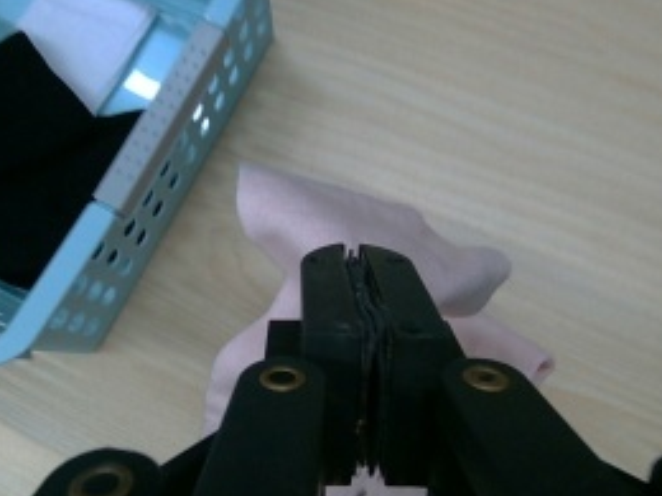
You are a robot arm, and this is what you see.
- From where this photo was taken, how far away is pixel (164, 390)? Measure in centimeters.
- about 25.0 cm
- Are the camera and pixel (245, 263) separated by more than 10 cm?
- yes
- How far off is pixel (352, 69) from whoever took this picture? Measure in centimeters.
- about 29.1 cm
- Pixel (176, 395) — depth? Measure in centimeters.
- about 24.9 cm
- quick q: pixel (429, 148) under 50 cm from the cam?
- yes
